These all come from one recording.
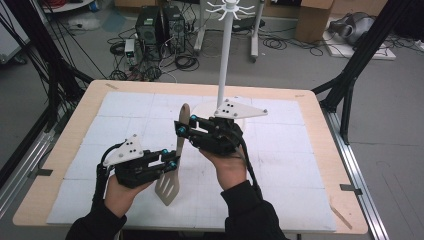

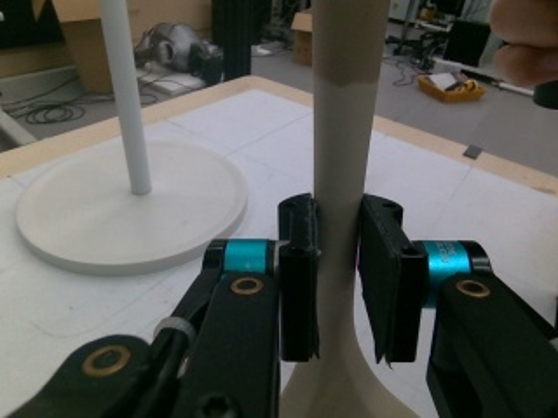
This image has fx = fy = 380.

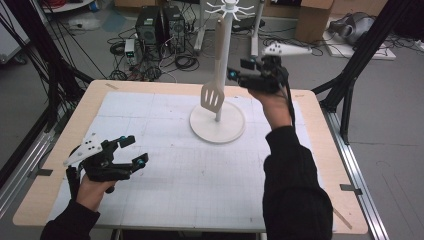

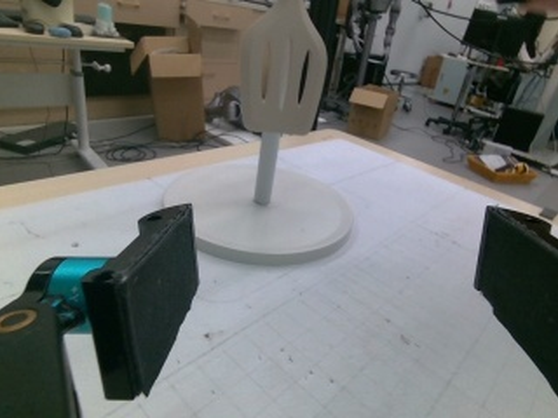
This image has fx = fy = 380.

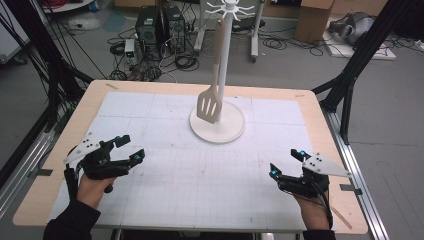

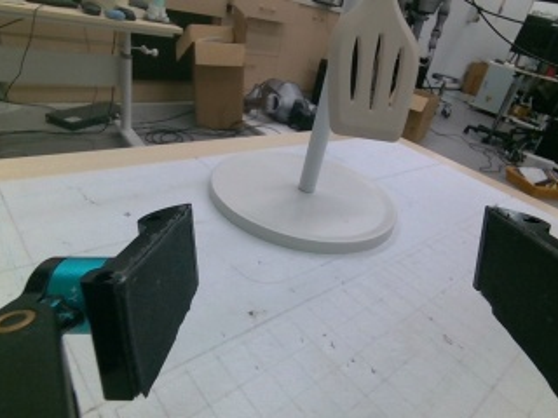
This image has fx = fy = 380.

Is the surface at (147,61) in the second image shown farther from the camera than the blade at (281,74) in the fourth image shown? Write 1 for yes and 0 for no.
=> 1
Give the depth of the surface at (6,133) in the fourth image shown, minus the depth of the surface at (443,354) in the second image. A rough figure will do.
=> 209 cm
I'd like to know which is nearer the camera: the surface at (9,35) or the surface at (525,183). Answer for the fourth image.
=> the surface at (9,35)
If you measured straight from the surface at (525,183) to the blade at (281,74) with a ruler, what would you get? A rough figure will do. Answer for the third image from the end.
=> 286 cm
